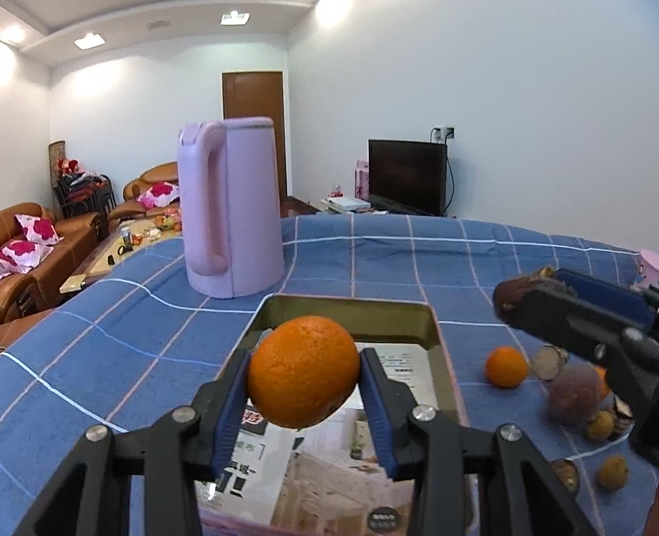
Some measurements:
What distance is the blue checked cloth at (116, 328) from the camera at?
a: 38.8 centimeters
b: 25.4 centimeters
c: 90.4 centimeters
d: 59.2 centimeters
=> b
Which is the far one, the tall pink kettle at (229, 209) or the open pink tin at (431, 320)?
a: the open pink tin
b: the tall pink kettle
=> b
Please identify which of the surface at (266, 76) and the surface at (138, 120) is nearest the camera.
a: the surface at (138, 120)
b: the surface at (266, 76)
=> a
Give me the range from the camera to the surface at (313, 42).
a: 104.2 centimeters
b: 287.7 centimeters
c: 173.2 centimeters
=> b
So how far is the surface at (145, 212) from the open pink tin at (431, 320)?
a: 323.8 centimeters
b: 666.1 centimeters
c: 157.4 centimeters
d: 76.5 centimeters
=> a
